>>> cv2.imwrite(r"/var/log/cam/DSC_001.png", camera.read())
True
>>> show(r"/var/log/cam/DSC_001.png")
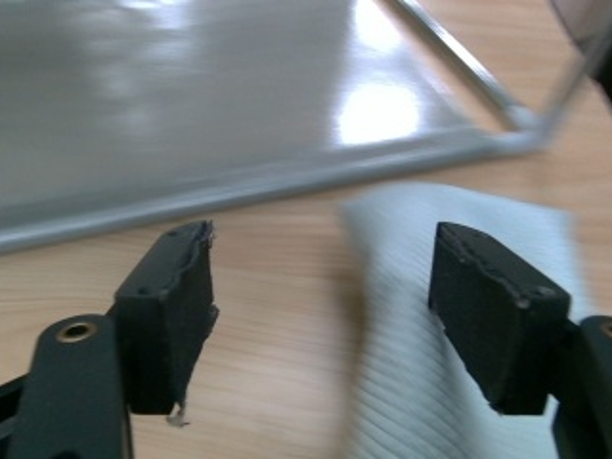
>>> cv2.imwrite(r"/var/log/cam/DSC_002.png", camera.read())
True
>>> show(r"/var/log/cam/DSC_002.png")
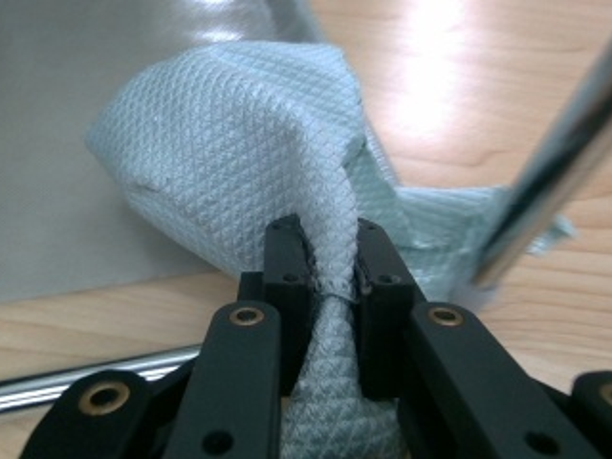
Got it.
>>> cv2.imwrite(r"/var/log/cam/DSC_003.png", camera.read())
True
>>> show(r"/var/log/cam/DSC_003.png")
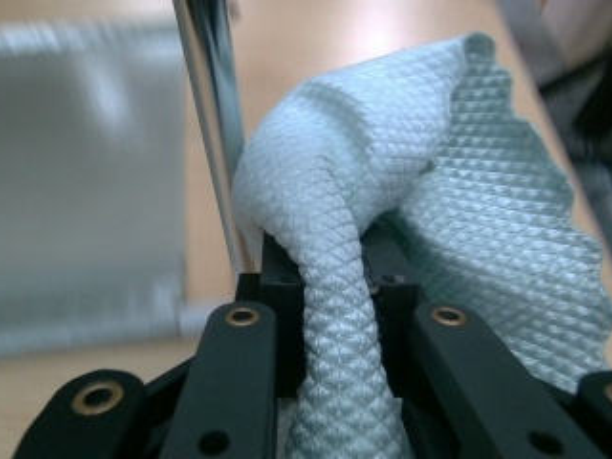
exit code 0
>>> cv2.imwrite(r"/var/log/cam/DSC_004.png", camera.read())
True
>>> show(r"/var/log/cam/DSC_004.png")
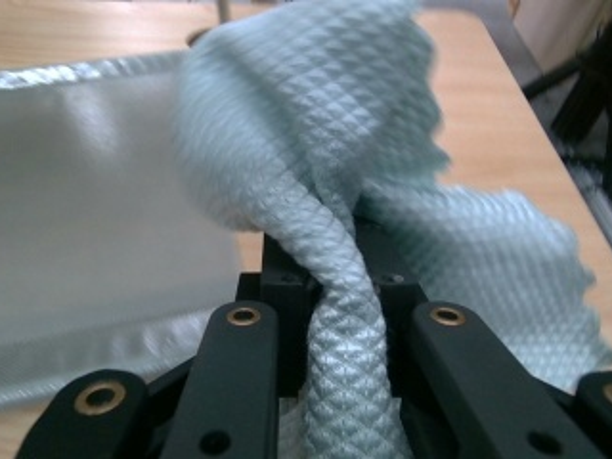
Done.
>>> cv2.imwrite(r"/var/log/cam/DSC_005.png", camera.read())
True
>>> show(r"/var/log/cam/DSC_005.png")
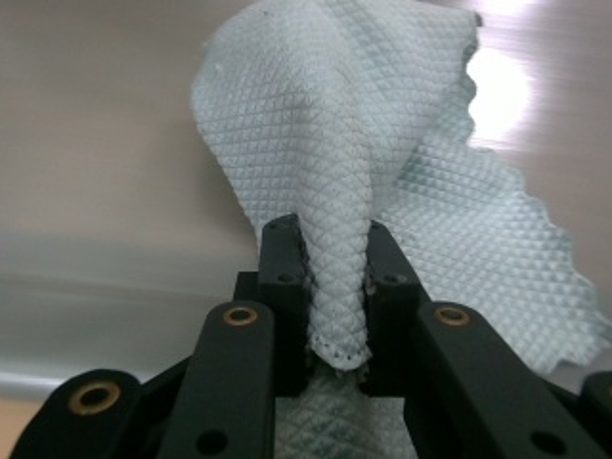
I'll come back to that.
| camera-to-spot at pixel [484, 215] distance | 0.186 metres. |
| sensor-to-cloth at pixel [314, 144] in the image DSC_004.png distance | 0.090 metres. |
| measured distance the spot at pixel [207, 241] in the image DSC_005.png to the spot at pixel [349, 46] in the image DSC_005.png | 0.105 metres. |
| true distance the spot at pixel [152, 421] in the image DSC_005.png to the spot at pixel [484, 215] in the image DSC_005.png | 0.165 metres. |
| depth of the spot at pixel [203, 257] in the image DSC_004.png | 0.207 metres. |
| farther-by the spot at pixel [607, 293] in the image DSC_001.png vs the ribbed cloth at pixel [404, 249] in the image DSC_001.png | 0.041 metres. |
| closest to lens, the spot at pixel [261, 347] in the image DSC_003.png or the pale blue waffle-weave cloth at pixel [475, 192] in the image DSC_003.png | The spot at pixel [261, 347] in the image DSC_003.png. |
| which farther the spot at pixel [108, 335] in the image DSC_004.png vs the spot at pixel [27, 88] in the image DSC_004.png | The spot at pixel [27, 88] in the image DSC_004.png. |
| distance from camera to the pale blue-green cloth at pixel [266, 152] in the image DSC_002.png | 0.093 metres. |
